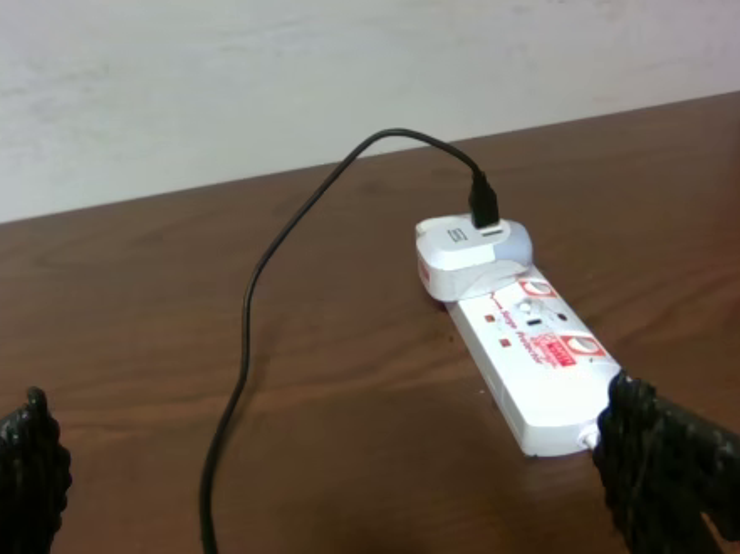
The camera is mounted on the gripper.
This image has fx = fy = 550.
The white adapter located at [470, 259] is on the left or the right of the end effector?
right
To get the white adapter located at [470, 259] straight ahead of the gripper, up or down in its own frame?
down
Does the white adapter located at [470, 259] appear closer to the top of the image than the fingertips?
yes
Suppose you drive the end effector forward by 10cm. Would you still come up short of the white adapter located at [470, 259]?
yes
